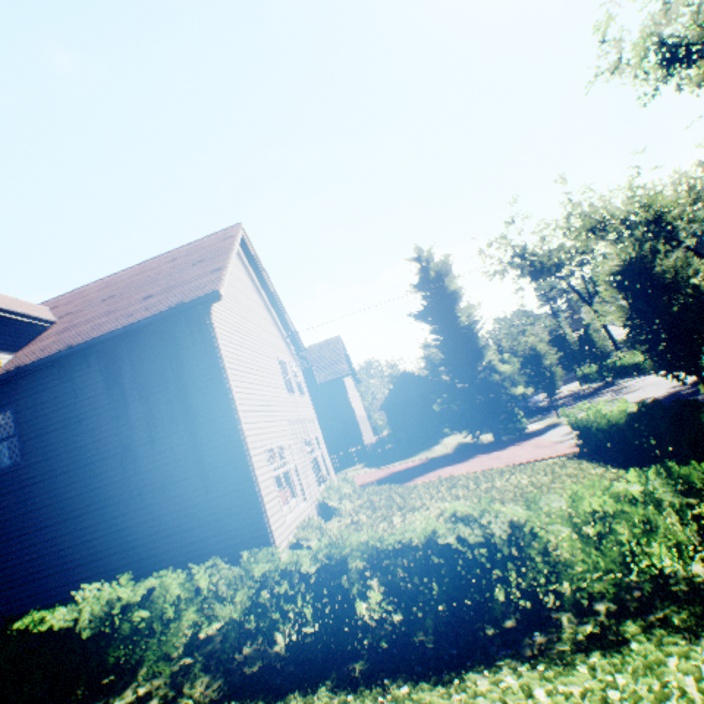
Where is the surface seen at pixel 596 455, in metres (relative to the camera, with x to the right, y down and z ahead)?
(9.27, 3.92, 18.98)

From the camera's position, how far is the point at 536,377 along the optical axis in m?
35.1

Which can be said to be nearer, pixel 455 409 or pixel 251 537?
pixel 251 537

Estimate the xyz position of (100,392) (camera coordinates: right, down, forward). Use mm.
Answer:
(-6784, 1083, 12227)

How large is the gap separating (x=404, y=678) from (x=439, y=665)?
0.48m

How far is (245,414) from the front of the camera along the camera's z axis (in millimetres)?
12226

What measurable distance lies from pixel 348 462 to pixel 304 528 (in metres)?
23.7

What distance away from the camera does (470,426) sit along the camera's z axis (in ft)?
108

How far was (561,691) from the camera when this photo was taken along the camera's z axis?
17.0 ft

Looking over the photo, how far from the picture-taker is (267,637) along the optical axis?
7258 millimetres

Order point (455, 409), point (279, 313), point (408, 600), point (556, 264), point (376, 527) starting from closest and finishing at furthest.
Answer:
1. point (408, 600)
2. point (376, 527)
3. point (279, 313)
4. point (455, 409)
5. point (556, 264)

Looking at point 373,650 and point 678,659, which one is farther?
point 373,650

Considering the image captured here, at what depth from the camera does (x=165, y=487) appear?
11.7 m

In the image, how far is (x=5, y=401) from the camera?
12504mm

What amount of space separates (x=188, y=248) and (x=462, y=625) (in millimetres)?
15219

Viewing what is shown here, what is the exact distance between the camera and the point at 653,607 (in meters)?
6.61

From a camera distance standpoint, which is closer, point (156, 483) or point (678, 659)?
point (678, 659)

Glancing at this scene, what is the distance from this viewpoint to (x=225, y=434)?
11.7 m

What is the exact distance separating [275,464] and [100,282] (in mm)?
10820

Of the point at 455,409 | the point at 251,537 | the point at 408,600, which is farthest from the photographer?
the point at 455,409

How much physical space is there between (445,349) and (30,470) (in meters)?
27.4

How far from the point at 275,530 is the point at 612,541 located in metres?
7.33

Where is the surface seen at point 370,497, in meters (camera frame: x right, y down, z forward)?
(0.57, 4.99, 16.53)
